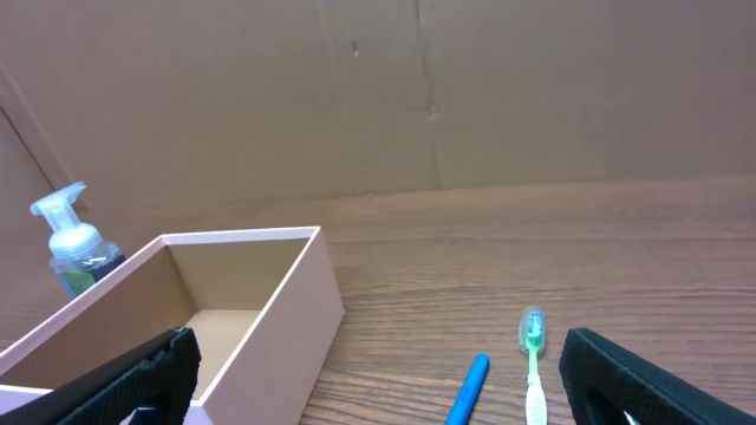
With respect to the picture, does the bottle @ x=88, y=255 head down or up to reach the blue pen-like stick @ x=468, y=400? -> down
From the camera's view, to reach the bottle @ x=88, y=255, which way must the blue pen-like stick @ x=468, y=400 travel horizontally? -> left
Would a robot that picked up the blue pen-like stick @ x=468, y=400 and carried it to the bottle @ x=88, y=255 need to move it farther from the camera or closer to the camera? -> farther
